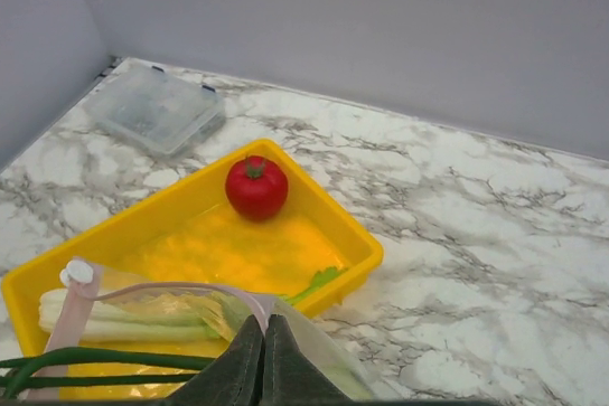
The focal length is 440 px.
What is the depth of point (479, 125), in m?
0.645
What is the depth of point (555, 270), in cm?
50.7
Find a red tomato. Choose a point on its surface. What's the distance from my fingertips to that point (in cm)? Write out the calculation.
Where the fingertips would meet: at (268, 325), depth: about 14.9 cm
Red tomato: at (256, 186), depth: about 53.7 cm
Forward = object depth - fingertip depth = 53.7 - 14.9 = 38.8 cm
Right of the fingertips: about -3.0 cm
Down from the fingertips: about -11.9 cm
Distance = sqrt(forward^2 + right^2 + down^2) = sqrt(38.8^2 + (-3.0)^2 + (-11.9)^2) = 40.7 cm
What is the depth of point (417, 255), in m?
0.537
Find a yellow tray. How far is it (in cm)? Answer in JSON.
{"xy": [183, 234], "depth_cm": 58.7}
